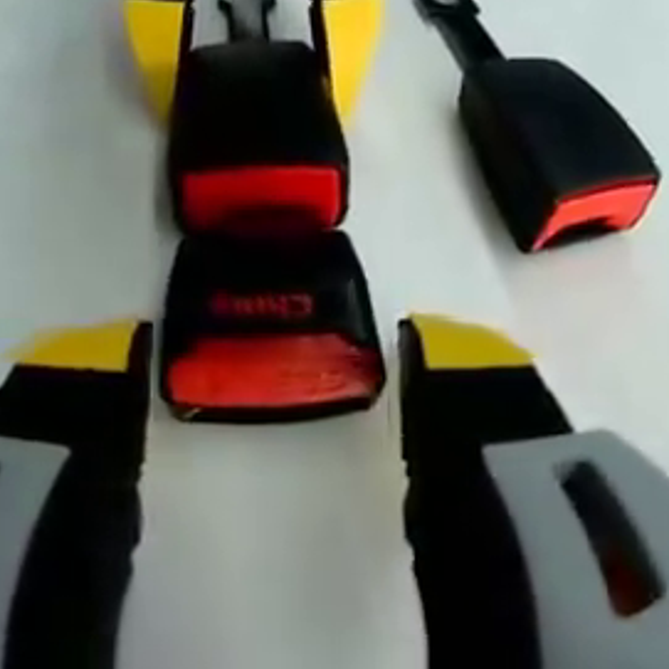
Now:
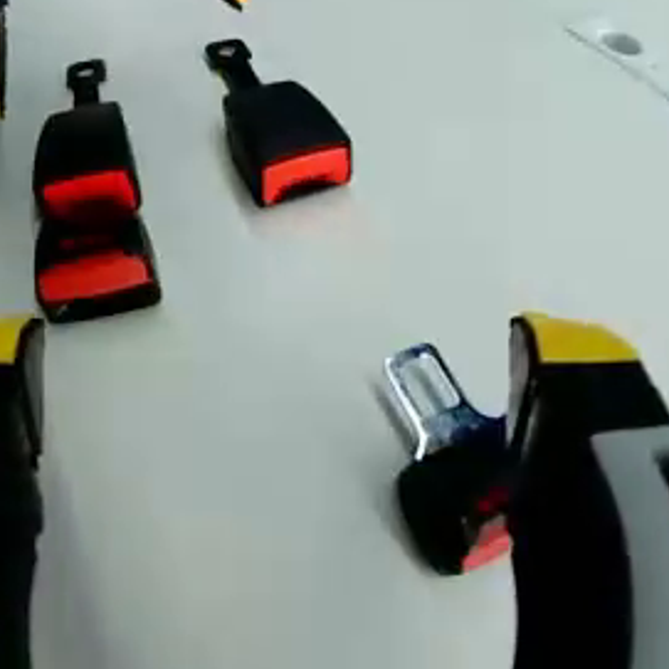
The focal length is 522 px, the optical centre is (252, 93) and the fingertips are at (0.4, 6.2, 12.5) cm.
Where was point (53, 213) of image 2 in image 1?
[203, 218]
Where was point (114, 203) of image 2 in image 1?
[312, 217]
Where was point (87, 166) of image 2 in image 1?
[268, 153]
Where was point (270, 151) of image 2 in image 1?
[554, 175]
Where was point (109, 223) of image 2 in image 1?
[301, 253]
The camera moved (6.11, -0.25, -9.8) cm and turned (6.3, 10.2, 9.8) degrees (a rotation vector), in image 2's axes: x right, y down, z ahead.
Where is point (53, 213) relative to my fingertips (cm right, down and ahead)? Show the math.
Same point in image 1: (203, 218)
Lens distortion: noticeable, but triangulation still works here
With the camera's turn undone = (203, 218) rotated by (-6.3, -10.2, -9.8) degrees = (133, 301)
Parallax in y = 301 - 213 = 88 px
Pixels from centre = 301 - 93 = 208 px
Depth = (focal length × move down - pixels from centre × move ahead) / parallax = (522 × (-0.25) - 208 × (-9.8)) / 88 = (-130.5 - (-2038.4)) / 88 = 1907.9 / 88 = 21.7 cm
Right of the camera ≈ -8.9 cm
Down from the camera ≈ 5.4 cm
Offset = (right, down, depth) - fingertips = (-8.9, 5.4, 21.7) - (0.4, 6.2, 12.5) = (-9.3, -0.8, 9.2) cm
Between the fingers? no
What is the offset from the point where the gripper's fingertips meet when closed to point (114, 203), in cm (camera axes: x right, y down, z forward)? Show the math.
Same point in image 1: (312, 217)
Lens distortion: small
With the camera's turn undone = (312, 217) rotated by (-6.3, -10.2, -9.8) degrees = (245, 274)
Parallax in x = 245 - 114 = 131 px
Pixels from centre = 245 - 252 = -7 px
Depth = (focal length × move right - pixels from centre × move ahead) / parallax = (522 × 6.11 - (-7) × (-9.8)) / 131 = (3189.42 - 68.6) / 131 = 3120.82 / 131 = 23.8 cm
Right of the camera ≈ -6.5 cm
Down from the camera ≈ 5.2 cm
Offset = (right, down, depth) - fingertips = (-6.5, 5.2, 23.8) - (0.4, 6.2, 12.5) = (-6.9, -1.0, 11.3) cm
Between the fingers? no
